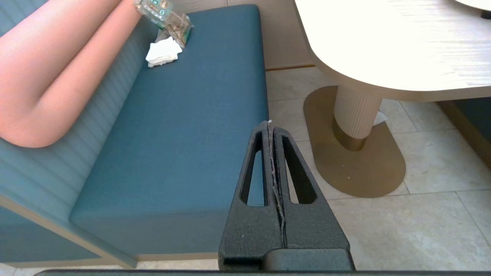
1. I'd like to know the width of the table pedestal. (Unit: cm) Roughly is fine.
41 centimeters.
